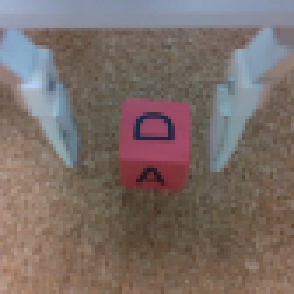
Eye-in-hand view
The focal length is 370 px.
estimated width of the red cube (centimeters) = 3.4
